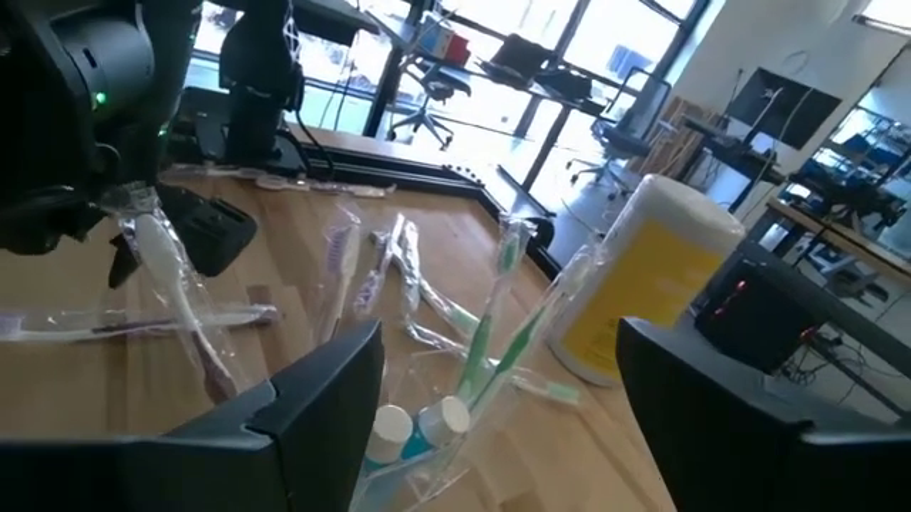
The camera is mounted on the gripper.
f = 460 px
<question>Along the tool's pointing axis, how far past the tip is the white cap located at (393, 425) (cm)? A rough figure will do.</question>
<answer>10</answer>
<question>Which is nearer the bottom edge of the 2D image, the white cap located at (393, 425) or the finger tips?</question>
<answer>the white cap located at (393, 425)</answer>
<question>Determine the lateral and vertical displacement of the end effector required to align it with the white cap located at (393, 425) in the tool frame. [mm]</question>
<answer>left by 48, then down by 111</answer>
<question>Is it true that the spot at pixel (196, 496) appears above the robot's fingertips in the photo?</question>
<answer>no</answer>
